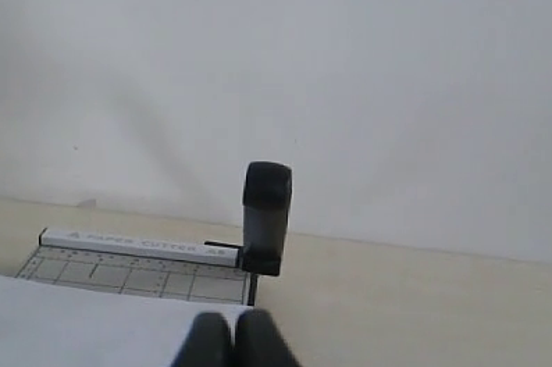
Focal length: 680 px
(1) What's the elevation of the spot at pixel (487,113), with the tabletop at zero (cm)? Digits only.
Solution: 14.6
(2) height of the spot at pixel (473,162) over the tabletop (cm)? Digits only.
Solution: 9.7
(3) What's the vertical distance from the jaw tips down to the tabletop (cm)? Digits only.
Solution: 23.5
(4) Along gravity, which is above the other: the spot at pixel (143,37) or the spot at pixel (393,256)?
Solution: spot at pixel (143,37)
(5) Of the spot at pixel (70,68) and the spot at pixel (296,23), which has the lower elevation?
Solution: spot at pixel (70,68)
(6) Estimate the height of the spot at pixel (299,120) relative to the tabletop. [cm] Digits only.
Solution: 12.0
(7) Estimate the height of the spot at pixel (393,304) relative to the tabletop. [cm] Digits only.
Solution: 0.0
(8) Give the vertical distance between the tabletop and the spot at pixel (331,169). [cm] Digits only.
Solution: 7.4
